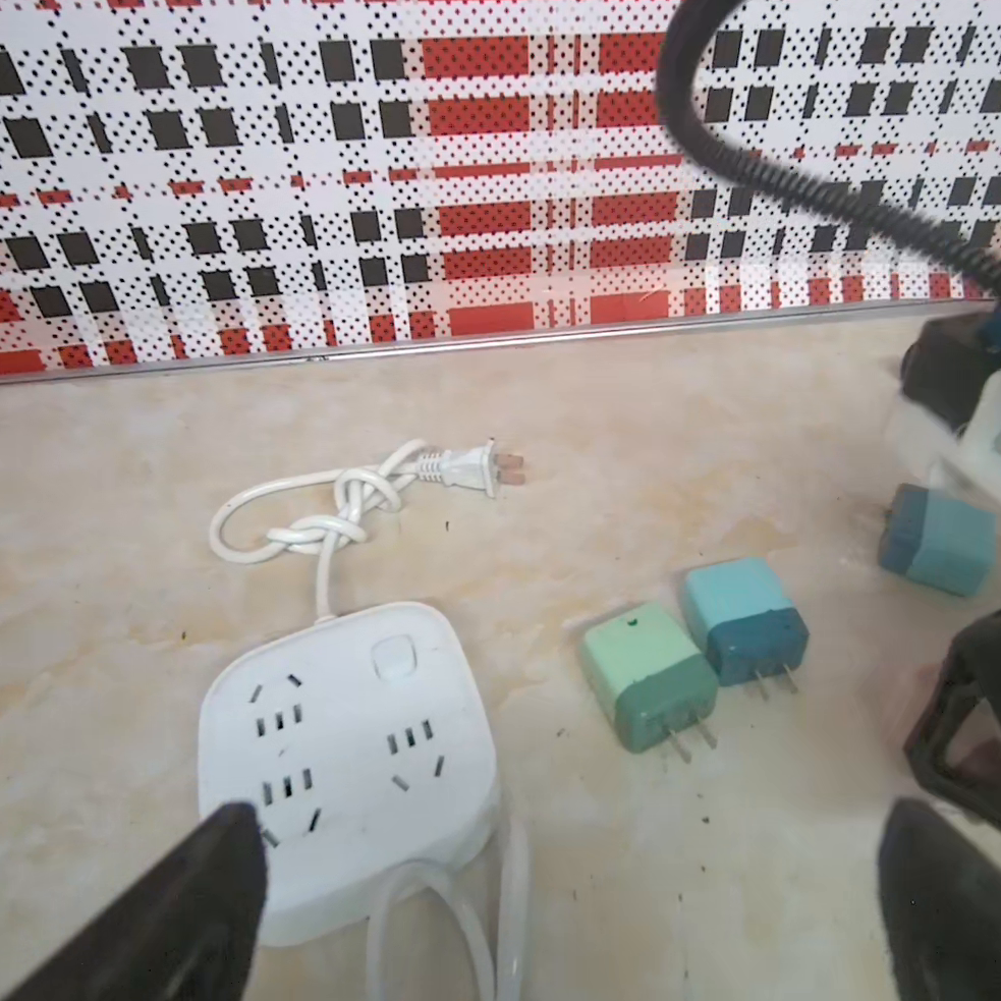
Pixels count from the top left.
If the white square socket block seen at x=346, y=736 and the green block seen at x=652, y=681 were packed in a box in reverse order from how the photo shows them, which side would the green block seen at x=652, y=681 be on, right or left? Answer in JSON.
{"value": "left"}
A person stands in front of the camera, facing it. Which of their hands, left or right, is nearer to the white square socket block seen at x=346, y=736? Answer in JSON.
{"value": "right"}
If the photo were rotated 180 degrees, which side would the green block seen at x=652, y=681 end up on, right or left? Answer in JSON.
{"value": "left"}
